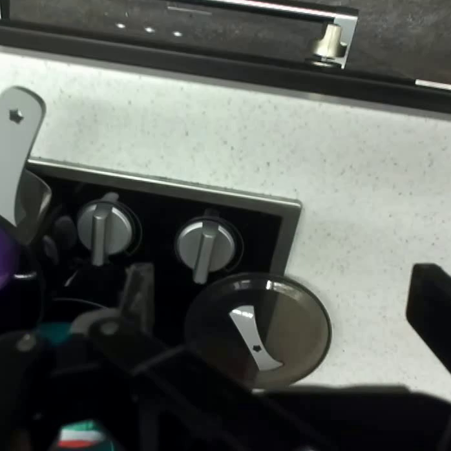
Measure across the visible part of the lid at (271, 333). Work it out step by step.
Physical size ≈ 11.2 cm
Edges: (200, 291), (320, 363)
Size in the image = √((320 - 200)² + (363 - 291)²) = 140 px
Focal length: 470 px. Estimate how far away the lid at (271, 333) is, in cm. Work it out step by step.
Distance = focal length × physical size / size in the image = 470 × 11.2 / 140 = 37.6 cm
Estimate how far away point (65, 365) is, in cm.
11.1
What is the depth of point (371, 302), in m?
0.358
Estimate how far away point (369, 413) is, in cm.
8.9
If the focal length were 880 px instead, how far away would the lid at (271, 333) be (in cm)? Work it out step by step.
Distance = focal length × physical size / size in the image = 880 × 11.2 / 140 = 70.4 cm
